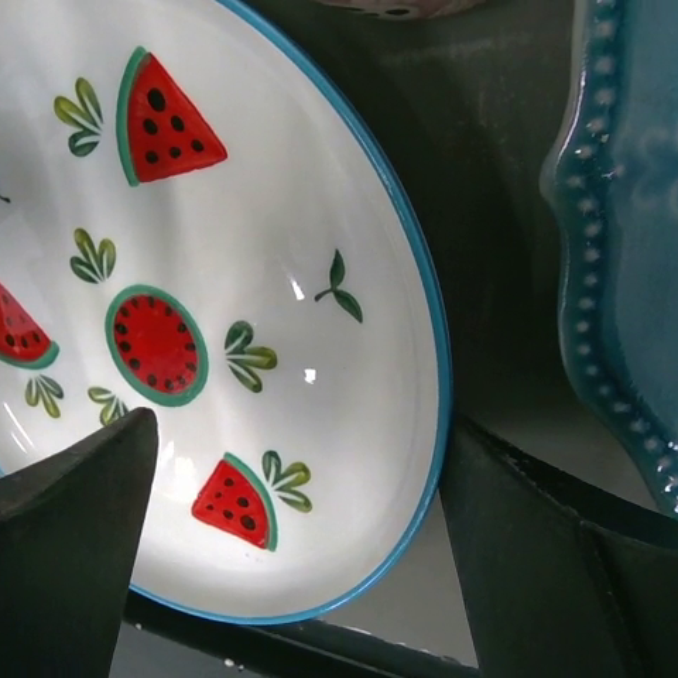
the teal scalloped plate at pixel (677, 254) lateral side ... right
